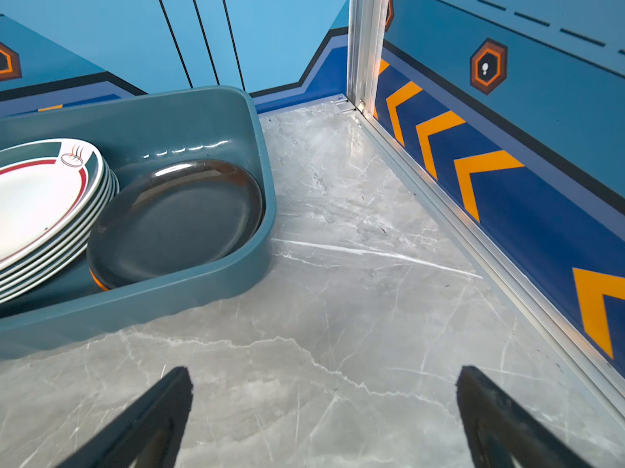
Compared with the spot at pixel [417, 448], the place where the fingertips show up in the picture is higher.
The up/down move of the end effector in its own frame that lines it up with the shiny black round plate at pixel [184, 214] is 2.4 centimeters down.
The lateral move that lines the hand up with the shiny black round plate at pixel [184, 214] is 13.1 centimeters left.
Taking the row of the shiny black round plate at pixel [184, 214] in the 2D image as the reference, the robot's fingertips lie below it.
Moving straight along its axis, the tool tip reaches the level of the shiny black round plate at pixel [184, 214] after 18.1 centimeters.
